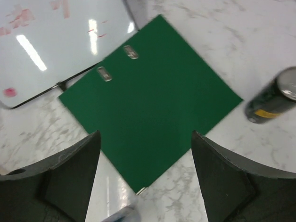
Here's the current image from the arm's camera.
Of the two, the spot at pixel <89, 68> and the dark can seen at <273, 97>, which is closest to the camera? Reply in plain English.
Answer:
The dark can seen at <273, 97>, by the look of it.
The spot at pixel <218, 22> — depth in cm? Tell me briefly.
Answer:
Roughly 49.0 centimetres from the viewpoint.
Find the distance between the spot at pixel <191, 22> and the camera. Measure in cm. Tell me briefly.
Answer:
Maybe 50.6 centimetres.
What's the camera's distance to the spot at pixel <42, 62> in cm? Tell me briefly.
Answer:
46.2 centimetres from the camera.
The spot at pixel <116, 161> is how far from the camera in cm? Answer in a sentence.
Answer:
That's 40.0 centimetres.
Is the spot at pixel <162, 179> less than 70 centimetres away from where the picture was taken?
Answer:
Yes
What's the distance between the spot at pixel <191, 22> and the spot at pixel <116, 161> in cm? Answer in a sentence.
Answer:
The distance is about 41.8 centimetres.
